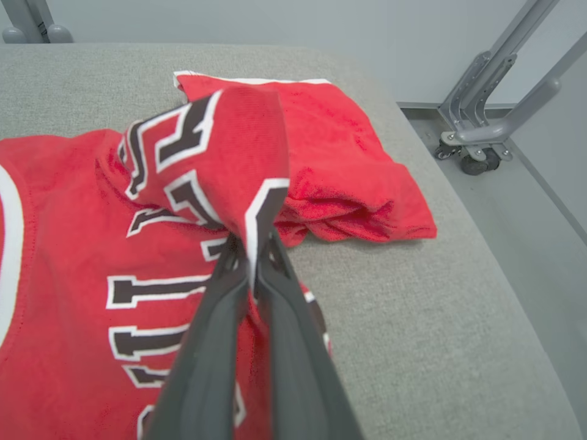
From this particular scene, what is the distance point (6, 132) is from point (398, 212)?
28.8cm

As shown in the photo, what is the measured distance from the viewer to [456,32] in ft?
2.380

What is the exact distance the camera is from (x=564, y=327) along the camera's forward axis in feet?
2.222

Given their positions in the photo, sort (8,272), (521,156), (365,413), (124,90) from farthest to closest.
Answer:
(521,156) → (124,90) → (365,413) → (8,272)

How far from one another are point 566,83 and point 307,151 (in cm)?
85.1

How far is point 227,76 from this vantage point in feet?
0.980

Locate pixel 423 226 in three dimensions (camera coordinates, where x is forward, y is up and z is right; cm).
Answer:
(21.6, -0.4, 8.8)

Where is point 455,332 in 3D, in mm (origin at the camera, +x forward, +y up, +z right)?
(205, -72, 104)

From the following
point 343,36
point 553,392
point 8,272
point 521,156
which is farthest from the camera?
point 521,156

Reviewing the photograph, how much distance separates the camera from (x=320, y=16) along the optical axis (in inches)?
23.97

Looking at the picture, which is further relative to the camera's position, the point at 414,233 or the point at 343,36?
the point at 343,36

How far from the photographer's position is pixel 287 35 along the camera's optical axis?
62.1 cm

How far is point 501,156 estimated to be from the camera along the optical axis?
0.835m

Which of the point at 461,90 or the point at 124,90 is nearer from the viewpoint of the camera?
the point at 124,90

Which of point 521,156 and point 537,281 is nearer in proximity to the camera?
point 537,281

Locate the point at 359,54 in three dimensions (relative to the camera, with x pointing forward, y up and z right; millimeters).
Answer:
(702, 382, 152)

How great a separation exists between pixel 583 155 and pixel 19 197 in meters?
0.975

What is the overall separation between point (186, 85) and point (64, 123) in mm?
104

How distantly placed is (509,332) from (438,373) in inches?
2.64

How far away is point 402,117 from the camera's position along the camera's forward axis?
35.0 centimetres

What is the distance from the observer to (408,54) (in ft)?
2.423

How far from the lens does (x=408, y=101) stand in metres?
0.863

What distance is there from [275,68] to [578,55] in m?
0.780
